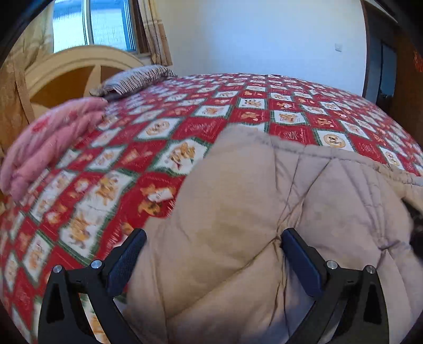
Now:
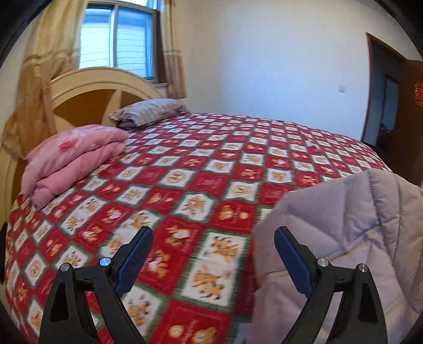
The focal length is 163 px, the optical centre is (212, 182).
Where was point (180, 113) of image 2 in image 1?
[167, 78]
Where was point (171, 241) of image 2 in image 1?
[146, 207]
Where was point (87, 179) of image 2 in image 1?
[63, 155]
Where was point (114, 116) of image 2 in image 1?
[96, 92]
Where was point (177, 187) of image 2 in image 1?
[159, 138]
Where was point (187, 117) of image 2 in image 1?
[174, 80]
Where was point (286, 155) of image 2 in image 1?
[291, 100]
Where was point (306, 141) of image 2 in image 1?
[309, 91]
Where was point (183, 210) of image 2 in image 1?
[165, 163]
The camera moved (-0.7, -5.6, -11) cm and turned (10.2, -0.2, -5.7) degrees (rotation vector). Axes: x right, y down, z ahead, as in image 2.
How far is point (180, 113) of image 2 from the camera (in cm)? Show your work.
Same point in image 1: (167, 78)
Lens distortion: too large to triangulate
Estimated depth ≈ 131.7 cm
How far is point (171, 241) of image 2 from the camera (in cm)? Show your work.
Same point in image 1: (146, 207)
Lens distortion: too large to triangulate
Estimated depth ≈ 28.8 cm
